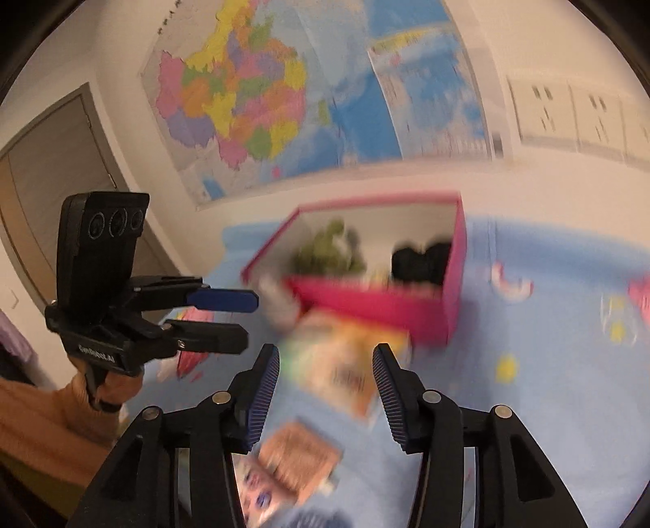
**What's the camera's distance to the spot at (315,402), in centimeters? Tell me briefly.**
In this image, the depth of the spot at (315,402) is roughly 26 centimeters.

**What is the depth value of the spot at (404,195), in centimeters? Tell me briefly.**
Looking through the camera, the spot at (404,195) is about 37 centimeters away.

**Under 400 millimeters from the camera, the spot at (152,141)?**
No.

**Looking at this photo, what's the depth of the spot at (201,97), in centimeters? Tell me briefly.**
The distance between the lens and the spot at (201,97) is 42 centimeters.

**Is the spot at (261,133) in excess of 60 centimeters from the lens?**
No.

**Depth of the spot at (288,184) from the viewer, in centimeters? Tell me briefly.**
From the viewpoint of this photo, the spot at (288,184) is 49 centimeters away.

